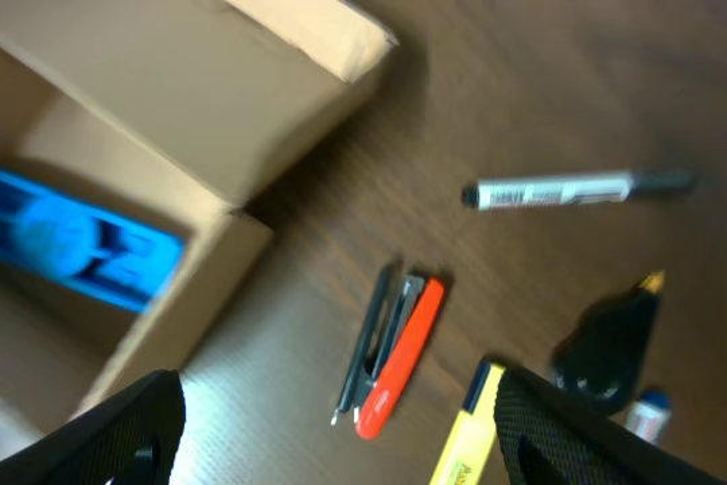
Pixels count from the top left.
How must the box located at (146, 103) translate in the camera frame (left/right, up/down, forward/back) to arrive where the yellow highlighter located at (463, 456) is?
Right 171 mm, then down 199 mm, then forward 55 mm
As the camera sees it, how much left or right, up or down, and forward or back does the yellow highlighter located at (463, 456) need to travel to get to the marker located at (613, 186)?
Right 95 mm, then up 166 mm, then forward 5 mm
